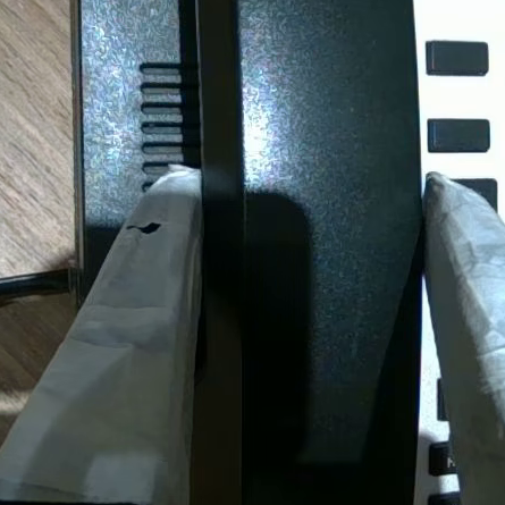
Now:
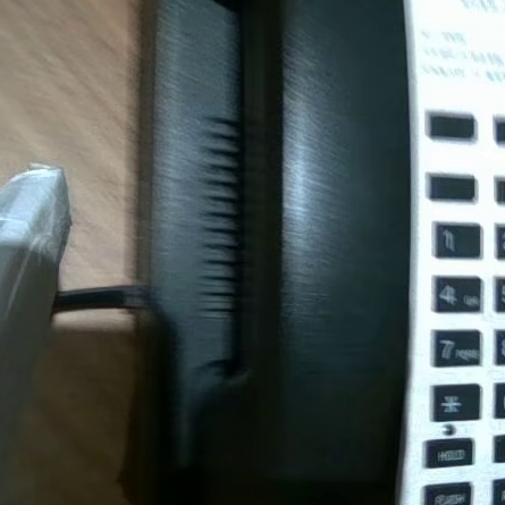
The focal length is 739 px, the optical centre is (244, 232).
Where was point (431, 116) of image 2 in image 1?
[432, 47]
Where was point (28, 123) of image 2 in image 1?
out of view
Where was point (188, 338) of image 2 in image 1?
hidden
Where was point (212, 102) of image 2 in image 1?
[165, 32]
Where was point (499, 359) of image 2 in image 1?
out of view
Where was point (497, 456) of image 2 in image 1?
out of view
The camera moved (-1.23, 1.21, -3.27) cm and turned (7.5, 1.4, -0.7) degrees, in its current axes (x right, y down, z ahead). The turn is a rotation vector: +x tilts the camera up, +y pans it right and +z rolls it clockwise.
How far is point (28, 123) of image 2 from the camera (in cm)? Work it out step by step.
Same point in image 1: out of view, so can't triangulate
Depth ≈ 23.3 cm
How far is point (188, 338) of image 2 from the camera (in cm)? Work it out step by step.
Same point in image 1: hidden, so can't triangulate
Depth ≈ 19.1 cm
